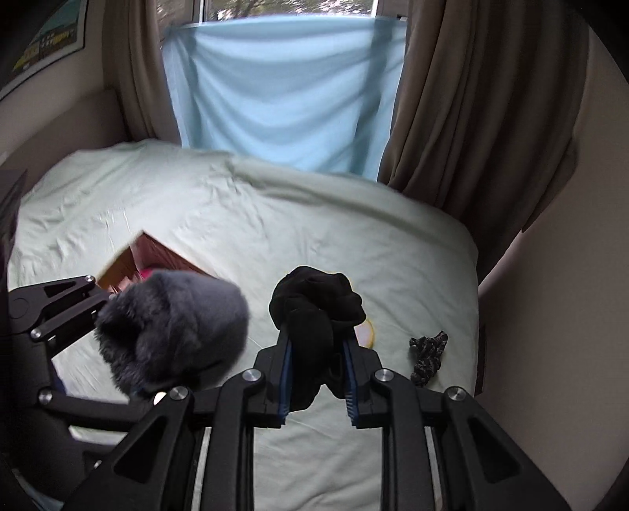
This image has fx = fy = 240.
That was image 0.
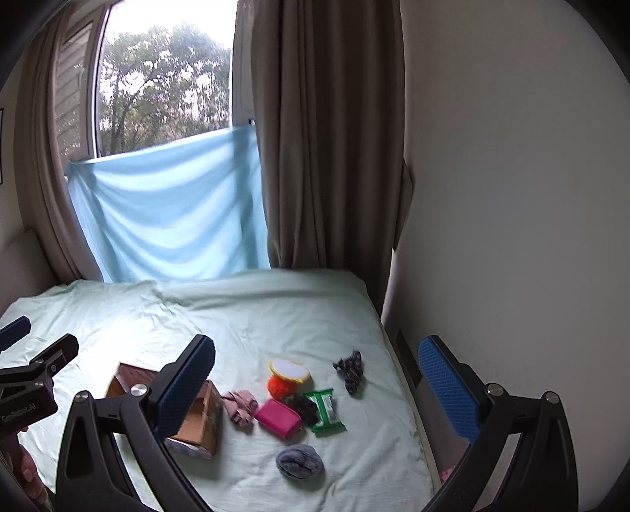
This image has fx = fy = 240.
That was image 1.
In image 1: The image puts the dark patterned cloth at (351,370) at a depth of 570 mm.
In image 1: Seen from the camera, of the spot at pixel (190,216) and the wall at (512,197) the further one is the spot at pixel (190,216).
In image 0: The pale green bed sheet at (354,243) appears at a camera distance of 577 mm.
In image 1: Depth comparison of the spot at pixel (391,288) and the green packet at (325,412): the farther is the spot at pixel (391,288).
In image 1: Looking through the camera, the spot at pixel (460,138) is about 473 mm away.
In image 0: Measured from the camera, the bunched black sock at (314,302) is 106 mm away.
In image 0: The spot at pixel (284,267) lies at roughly 524 mm from the camera.
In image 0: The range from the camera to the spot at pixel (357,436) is 314 mm.
